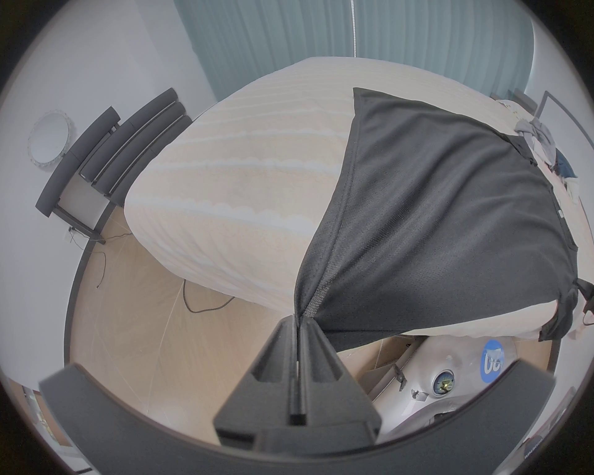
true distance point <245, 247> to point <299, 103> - 31 centimeters
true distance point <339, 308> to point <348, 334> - 2 centimeters
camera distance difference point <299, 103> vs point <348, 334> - 16 centimeters
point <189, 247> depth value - 18 centimeters
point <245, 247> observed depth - 14 centimeters
